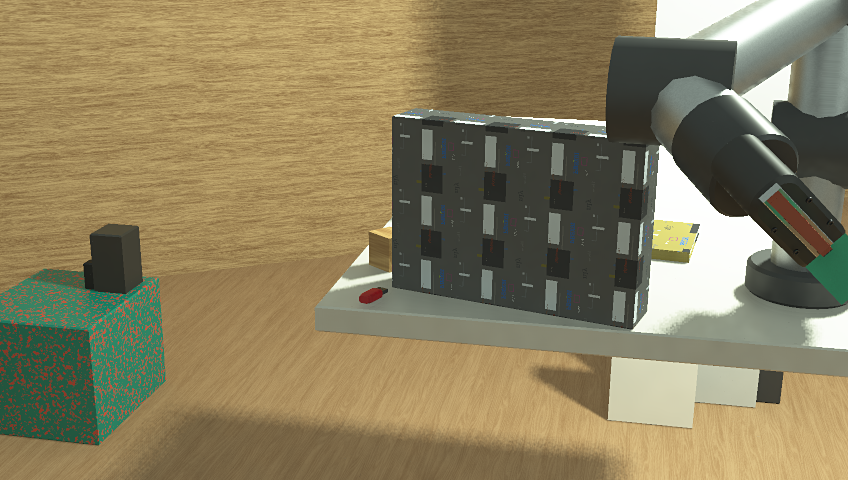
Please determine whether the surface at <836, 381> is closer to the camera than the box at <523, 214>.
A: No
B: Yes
A: No
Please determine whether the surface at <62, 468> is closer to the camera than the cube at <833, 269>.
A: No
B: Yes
A: No
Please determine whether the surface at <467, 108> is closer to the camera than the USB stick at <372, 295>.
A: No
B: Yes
A: No
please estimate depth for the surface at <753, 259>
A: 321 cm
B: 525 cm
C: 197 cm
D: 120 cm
D: 120 cm
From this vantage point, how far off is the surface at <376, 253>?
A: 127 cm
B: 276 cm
A: 127 cm
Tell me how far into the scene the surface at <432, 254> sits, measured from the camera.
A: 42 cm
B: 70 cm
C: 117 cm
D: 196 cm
C: 117 cm
